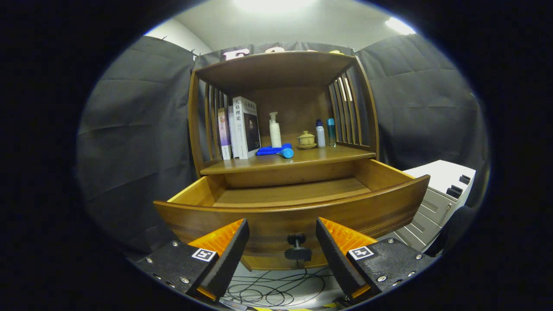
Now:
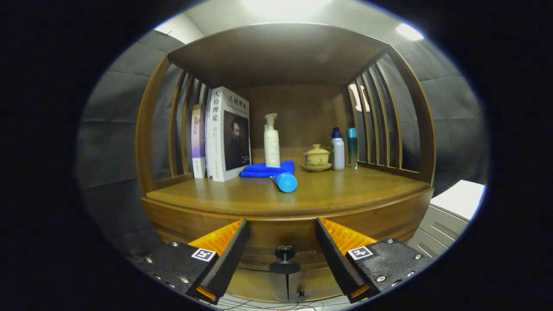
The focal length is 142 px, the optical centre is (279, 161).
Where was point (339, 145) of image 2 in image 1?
[321, 131]
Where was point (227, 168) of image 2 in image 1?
[248, 150]
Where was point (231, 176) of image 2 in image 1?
[251, 155]
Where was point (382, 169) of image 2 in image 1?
[353, 146]
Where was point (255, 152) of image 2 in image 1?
[264, 138]
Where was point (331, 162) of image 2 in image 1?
[316, 142]
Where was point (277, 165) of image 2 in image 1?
[280, 146]
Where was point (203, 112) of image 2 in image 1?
[226, 113]
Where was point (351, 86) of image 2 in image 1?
[331, 86]
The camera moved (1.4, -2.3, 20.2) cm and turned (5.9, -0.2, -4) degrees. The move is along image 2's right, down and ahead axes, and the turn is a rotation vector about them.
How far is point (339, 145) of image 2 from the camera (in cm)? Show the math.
Same point in image 1: (321, 131)
Lens distortion: too large to triangulate
Depth by eye ≈ 37.4 cm
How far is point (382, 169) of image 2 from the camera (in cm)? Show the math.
Same point in image 1: (353, 146)
Lens distortion: too large to triangulate
Depth by eye ≈ 30.1 cm
